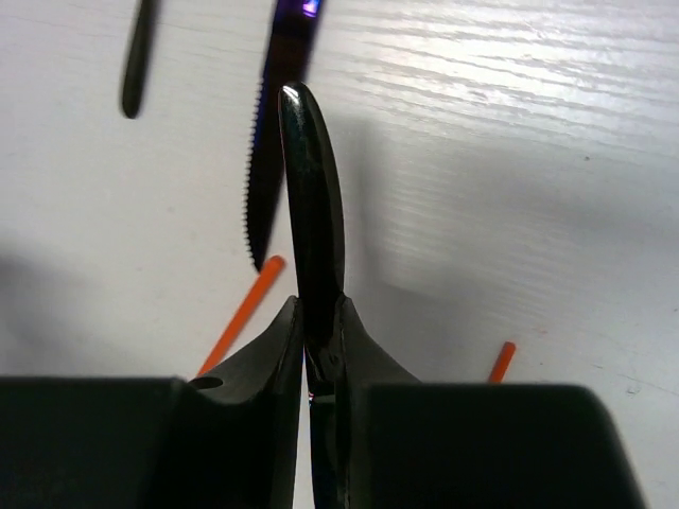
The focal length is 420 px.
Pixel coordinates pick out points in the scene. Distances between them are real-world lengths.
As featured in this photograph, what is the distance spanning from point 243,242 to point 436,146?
0.100 m

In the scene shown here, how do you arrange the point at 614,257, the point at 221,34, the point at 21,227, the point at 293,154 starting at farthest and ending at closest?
the point at 21,227, the point at 221,34, the point at 614,257, the point at 293,154

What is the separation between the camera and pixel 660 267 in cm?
14.5

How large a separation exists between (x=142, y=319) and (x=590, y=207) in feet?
0.752

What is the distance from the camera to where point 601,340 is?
15.8 cm

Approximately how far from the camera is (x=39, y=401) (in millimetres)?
33

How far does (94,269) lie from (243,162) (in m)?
0.123

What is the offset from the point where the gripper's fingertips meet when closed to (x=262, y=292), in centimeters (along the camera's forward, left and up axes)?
(5.5, 3.2, 0.1)

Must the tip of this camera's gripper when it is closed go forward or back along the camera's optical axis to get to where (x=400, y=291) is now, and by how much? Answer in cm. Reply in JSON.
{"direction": "forward", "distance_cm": 3.1}

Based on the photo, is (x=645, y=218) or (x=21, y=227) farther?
(x=21, y=227)

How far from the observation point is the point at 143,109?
201 millimetres

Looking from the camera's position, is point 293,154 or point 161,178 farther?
point 161,178

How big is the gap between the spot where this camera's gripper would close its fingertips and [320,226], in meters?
0.032

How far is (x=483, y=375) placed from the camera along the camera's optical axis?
0.585ft

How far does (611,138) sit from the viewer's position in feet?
0.461

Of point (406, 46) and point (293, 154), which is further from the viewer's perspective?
point (406, 46)

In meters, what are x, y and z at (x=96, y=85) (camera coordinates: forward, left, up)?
(0.207, 0.123, 0.089)

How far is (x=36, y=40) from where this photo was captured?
212mm

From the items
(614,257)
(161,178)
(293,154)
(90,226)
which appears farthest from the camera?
(90,226)

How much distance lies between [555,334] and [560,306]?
0.012 m

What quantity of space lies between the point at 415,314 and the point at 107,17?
0.199m

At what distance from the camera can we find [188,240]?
21.2cm

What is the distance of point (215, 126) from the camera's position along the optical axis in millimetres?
190

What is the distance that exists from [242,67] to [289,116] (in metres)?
0.074

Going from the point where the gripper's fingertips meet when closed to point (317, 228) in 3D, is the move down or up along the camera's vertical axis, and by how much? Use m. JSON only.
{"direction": "up", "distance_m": 0.027}

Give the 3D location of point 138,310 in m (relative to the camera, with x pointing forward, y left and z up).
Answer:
(0.238, 0.116, -0.028)

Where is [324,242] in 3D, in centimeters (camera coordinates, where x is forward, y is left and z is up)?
(13.5, 0.5, 0.6)
